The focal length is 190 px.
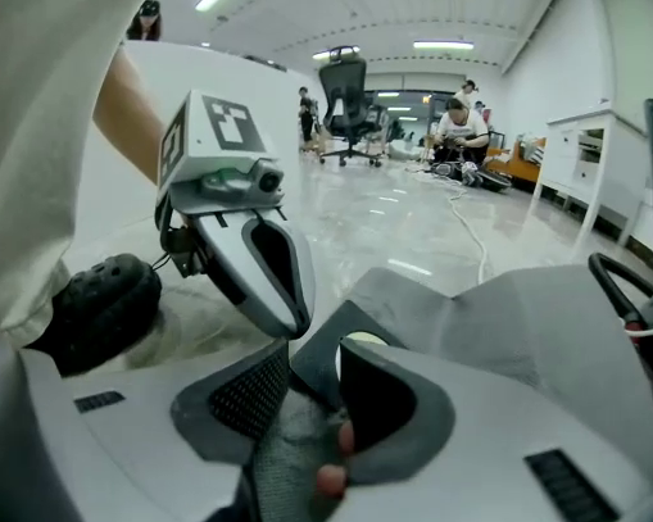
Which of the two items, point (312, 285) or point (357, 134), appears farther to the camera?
point (357, 134)

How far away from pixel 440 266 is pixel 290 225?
25.5 cm

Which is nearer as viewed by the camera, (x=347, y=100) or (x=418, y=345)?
(x=418, y=345)

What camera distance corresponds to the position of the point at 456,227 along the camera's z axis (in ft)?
1.47

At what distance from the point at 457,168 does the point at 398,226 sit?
148.1 centimetres

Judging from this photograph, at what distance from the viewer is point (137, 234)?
0.38m

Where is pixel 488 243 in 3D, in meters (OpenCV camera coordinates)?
(0.373, -0.035, 0.379)

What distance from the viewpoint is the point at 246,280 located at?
11.3 cm

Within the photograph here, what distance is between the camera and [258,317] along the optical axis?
0.12m

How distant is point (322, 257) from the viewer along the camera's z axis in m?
0.31

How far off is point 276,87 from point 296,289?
1028 mm

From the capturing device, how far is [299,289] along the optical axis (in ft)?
0.45

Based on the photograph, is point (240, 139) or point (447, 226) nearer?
point (240, 139)

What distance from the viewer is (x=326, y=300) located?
0.23 metres

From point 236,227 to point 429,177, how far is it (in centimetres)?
158.0

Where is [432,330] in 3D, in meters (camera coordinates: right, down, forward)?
(0.096, 0.063, 0.161)

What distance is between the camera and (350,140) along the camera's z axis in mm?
1713

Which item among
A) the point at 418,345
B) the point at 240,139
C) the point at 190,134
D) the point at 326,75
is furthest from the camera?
the point at 326,75

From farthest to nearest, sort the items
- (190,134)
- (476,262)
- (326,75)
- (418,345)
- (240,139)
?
1. (326,75)
2. (476,262)
3. (418,345)
4. (240,139)
5. (190,134)

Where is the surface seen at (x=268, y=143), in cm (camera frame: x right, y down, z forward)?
(-5.0, -10.4, 14.9)

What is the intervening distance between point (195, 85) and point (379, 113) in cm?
174.3

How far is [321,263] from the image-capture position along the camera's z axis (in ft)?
0.95

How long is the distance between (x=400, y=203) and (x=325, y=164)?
1.36 meters
